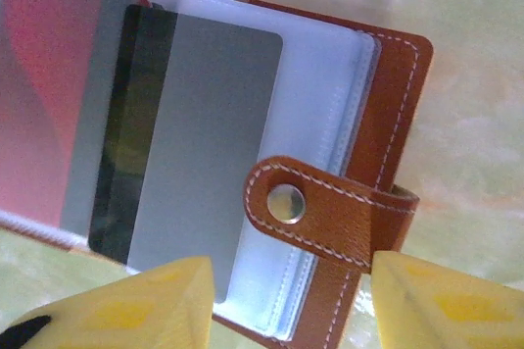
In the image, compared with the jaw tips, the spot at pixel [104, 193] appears higher.
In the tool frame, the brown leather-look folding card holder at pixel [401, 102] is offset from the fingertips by 3 cm to the right, 3 cm up and 3 cm forward.
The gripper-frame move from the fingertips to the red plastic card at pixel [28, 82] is 9 cm to the left, 3 cm up and 5 cm forward.
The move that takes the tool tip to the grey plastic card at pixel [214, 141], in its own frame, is 2 cm to the left, 2 cm up and 3 cm forward.
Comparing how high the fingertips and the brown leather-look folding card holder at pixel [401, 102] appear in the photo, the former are lower.
